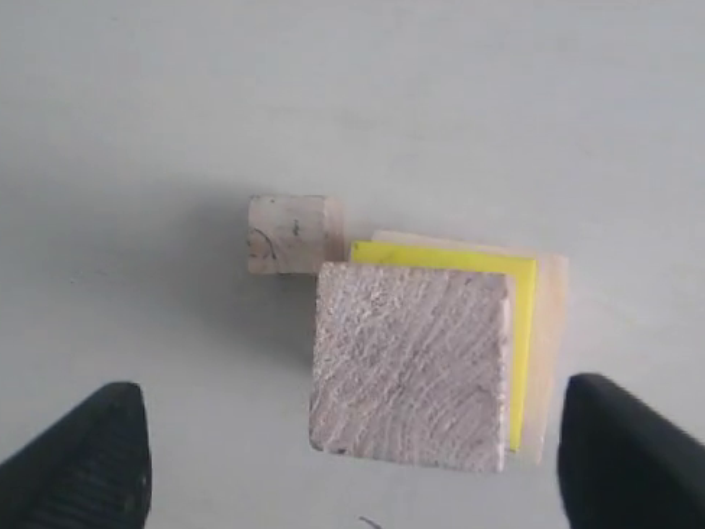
So how far away from us is the brownish cube at (x=415, y=364) in this picture? A rough figure will do. Say it as you would aloud.
=> Eighteen centimetres
depth from camera for the spot at (x=62, y=386)
A rough figure will do. Say it as you would aloud.
=> Forty-three centimetres
Depth reading at the spot at (x=523, y=370)? A rough figure will do. Say it as you would aloud.
=> Twenty-two centimetres
Can you tell how far the smallest cube at (x=293, y=231) is from the camera? A rough figure will do. Say it as you would aloud.
=> Thirty-five centimetres
Depth check: is the spot at (x=32, y=328) in front of the spot at (x=416, y=456) from the camera's point of view? (yes/no)
=> No
What's the camera's distance to the spot at (x=613, y=349)? A rough figure will do. Say it as you would aloud.
=> Thirty-five centimetres
